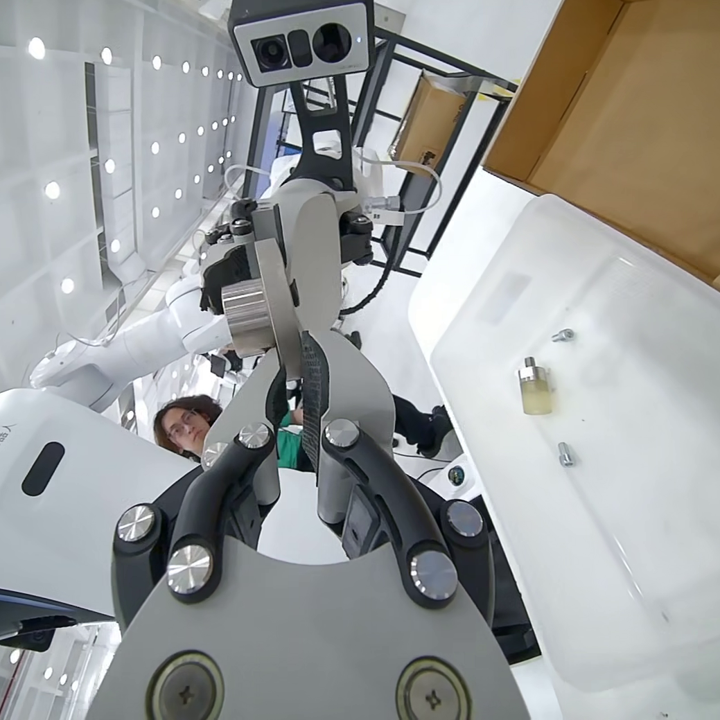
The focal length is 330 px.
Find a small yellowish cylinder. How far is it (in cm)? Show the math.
Position in the image: (534, 393)
Edge pixels: (530, 357), (540, 414)
Size in the image = √((540 − 530)² + (414 − 357)²) = 58 px
Actual size ≈ 6.0 cm
Depth = focal length × actual size ÷ size in the image = 330 × 6.0 ÷ 58 = 34.1 cm
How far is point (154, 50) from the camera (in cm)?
401.2
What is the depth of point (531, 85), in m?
0.339
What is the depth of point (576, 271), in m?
0.323
